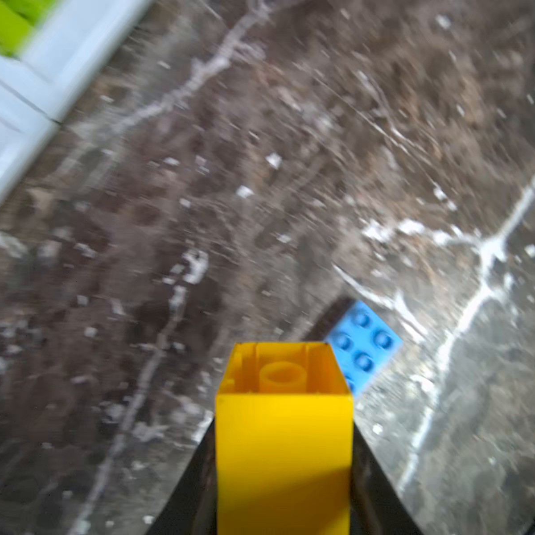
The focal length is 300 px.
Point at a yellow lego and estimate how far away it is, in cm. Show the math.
Location: (283, 396)
Edges: (216, 438), (352, 438)
Apparent size = 352 - 216 = 136 px
Actual size ≈ 3.2 cm
Depth = focal length · actual size / apparent size = 300 · 3.2 / 136 = 7.1 cm
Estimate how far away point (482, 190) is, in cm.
19.7
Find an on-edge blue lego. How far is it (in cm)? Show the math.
Location: (363, 340)
Edges: (334, 327), (381, 368)
Apparent size = √((381 - 334)² + (368 - 327)²) = 62 px
Actual size ≈ 3.4 cm
Depth = focal length · actual size / apparent size = 300 · 3.4 / 62 = 16.5 cm
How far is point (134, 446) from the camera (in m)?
0.191
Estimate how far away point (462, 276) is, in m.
0.193
